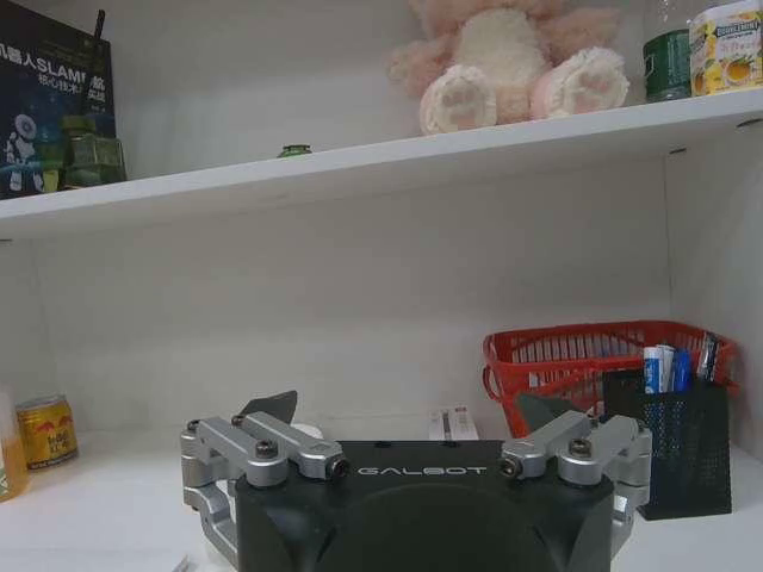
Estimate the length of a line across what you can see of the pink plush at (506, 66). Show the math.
True size ≈ 23.8 cm
Endpoints: (389, 66), (622, 66)
Size in pixels = 622 - 389 = 233 px
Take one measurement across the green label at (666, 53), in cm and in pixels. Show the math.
True size ≈ 5.5 cm
Endpoints: (665, 33), (669, 90)
Size in pixels = √((669 - 665)² + (90 - 33)²) = 57 px
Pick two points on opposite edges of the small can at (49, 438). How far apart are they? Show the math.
True size ≈ 9.3 cm
Endpoints: (41, 398), (54, 464)
Size in pixels = √((54 - 41)² + (464 - 398)²) = 67 px
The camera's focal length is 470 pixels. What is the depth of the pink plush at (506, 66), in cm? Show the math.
Distance from the camera = focal length · true size / size in pixels = 470 · 23.8 / 233 = 48.0 cm
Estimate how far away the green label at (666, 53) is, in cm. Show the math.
Distance from the camera = focal length · true size / size in pixels = 470 · 5.5 / 57 = 45.4 cm
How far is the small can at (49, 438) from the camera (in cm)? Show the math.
Distance from the camera = focal length · true size / size in pixels = 470 · 9.3 / 67 = 65.2 cm
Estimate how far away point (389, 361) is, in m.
0.69
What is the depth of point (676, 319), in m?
0.60
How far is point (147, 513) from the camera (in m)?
0.50
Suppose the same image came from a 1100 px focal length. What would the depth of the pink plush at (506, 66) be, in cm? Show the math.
Distance from the camera = focal length · true size / size in pixels = 1100 · 23.8 / 233 = 112.4 cm
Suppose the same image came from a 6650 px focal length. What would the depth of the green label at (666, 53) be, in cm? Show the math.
Distance from the camera = focal length · true size / size in pixels = 6650 · 5.5 / 57 = 641.7 cm
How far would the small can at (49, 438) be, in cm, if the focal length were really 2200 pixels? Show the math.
Distance from the camera = focal length · true size / size in pixels = 2200 · 9.3 / 67 = 305.4 cm
